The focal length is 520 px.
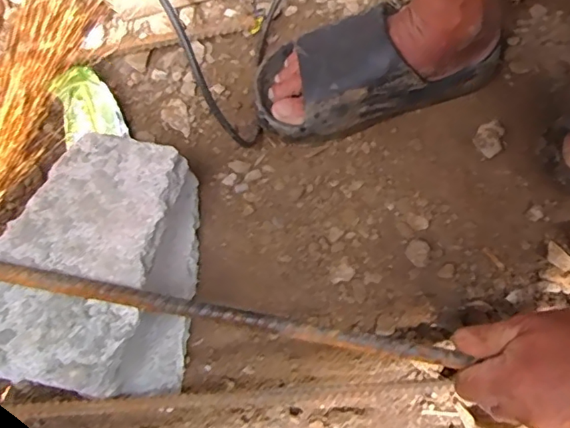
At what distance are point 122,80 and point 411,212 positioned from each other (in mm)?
332

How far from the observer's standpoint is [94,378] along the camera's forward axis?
0.344 m

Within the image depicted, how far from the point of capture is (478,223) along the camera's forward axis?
50.9 cm

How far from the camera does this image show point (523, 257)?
49.6 cm

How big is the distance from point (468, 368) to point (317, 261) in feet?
0.589

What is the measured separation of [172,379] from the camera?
16.53 inches

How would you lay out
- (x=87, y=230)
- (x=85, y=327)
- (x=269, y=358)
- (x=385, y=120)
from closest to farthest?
(x=85, y=327) → (x=87, y=230) → (x=269, y=358) → (x=385, y=120)

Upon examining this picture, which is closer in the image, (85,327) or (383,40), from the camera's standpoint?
(85,327)

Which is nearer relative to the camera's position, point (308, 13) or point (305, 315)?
point (305, 315)

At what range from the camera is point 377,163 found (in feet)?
1.731

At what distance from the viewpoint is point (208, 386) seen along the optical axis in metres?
0.440

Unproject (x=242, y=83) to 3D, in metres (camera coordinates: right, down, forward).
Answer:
(-0.045, -0.139, 0.553)

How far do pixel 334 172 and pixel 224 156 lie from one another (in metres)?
0.113

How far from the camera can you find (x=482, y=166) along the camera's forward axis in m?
0.532

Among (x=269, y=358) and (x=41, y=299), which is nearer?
(x=41, y=299)

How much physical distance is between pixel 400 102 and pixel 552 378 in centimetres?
29.5

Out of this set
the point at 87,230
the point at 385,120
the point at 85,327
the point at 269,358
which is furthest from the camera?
the point at 385,120

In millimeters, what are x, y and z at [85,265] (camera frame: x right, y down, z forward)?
(-146, 38, 379)

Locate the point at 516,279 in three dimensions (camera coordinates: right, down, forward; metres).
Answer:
(0.216, 0.061, 0.485)

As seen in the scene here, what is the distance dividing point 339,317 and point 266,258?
0.086 meters

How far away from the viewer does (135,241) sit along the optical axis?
15.29 inches

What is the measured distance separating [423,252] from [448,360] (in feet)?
0.473

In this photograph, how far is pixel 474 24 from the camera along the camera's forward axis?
1.514 feet
